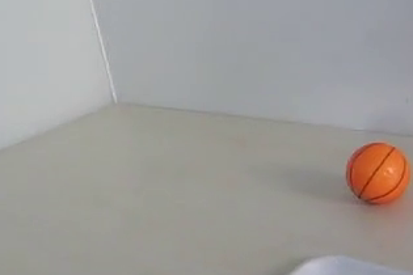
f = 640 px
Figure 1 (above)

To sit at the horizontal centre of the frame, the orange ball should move left.
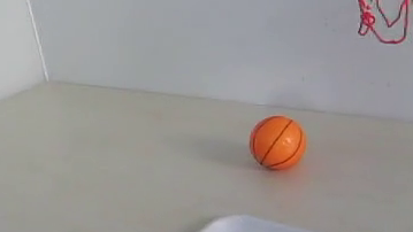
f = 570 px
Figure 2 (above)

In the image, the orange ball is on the right.
